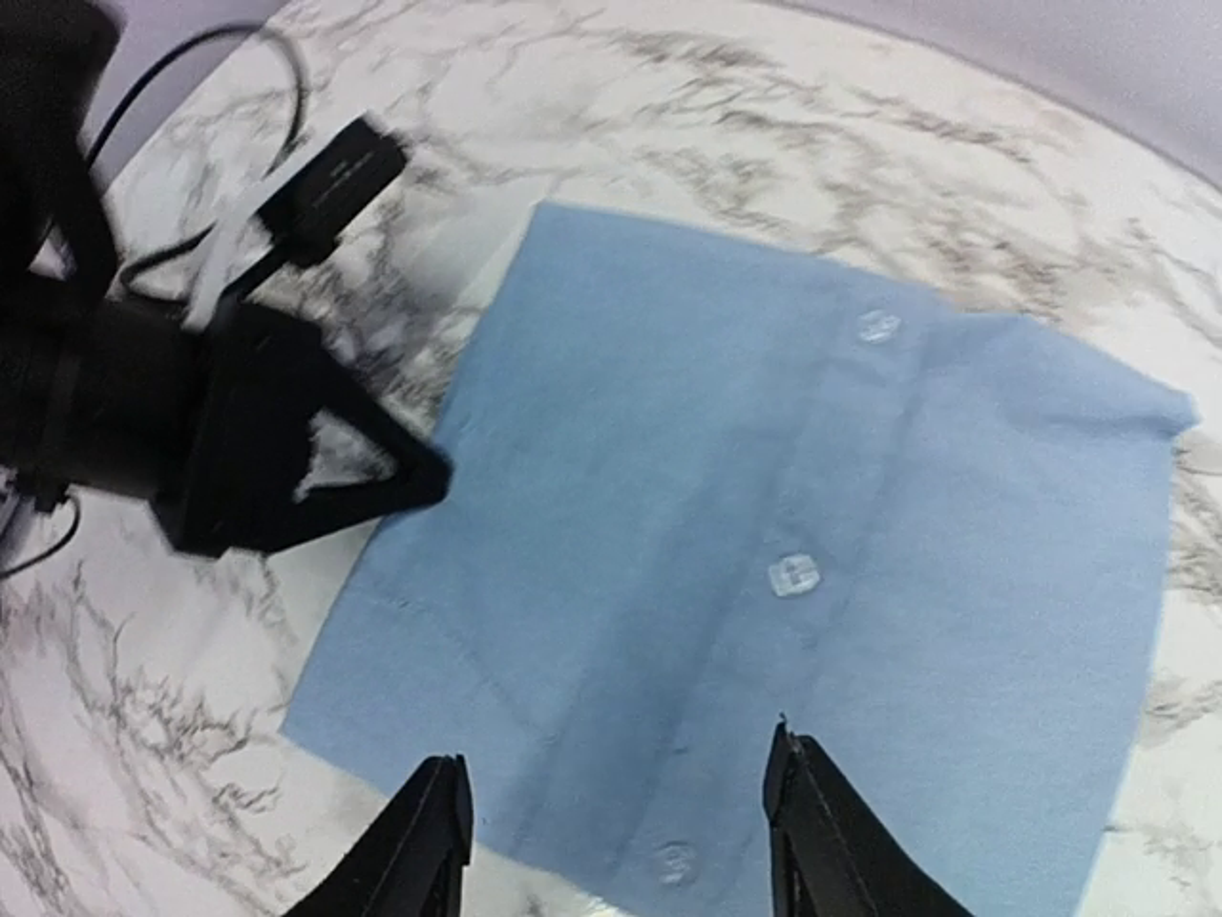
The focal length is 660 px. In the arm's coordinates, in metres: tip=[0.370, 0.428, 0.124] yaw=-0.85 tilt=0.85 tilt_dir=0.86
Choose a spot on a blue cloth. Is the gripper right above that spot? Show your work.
Blue cloth: at (684, 409)
Going straight down, the gripper lands at: (654, 745)
Gap right in the image ≈ 0.015 m
Gap up in the image ≈ 0.115 m
Image right, in the arm's axes = (cos(yaw), sin(yaw)) = (cos(-0.85), sin(-0.85)) = (0.660, -0.751)
Image up, in the arm's axes = (-sin(yaw), cos(yaw)) = (0.751, 0.660)
Move = gap right * image right + gap up * image up = 0.015 * (0.660, -0.751) + 0.115 * (0.751, 0.660) = (0.096, 0.065) m
Target = tip + move = (0.370, 0.428) + (0.096, 0.065) = (0.466, 0.493) m
Distance to move = sqrt(0.096^2 + 0.065^2) = 0.116 m
Lined up (within 0.02 m)? 0.116 >= 0.02, so no
